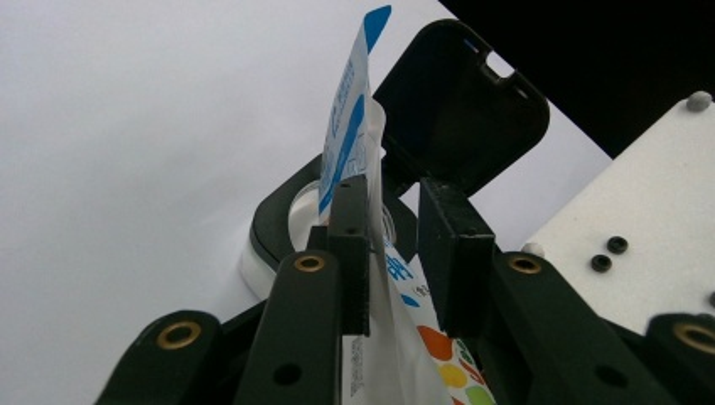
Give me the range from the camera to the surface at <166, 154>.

24.8 cm.

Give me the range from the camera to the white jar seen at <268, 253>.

16.4 cm.

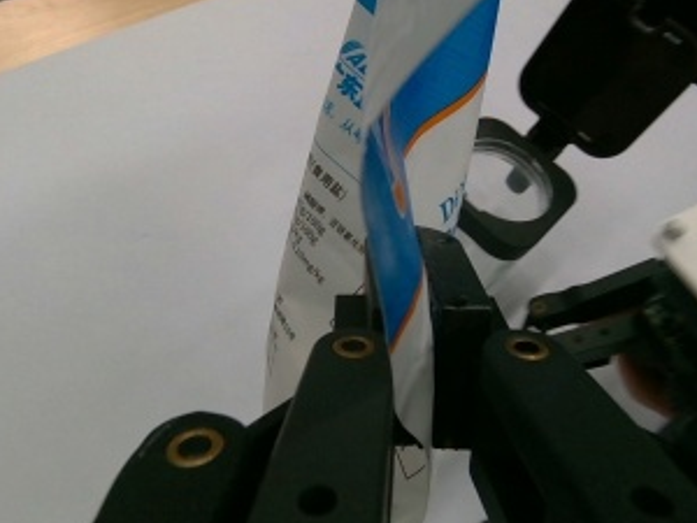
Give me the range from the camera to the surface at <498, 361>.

7.0 cm.

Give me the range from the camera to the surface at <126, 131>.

33.5 cm.

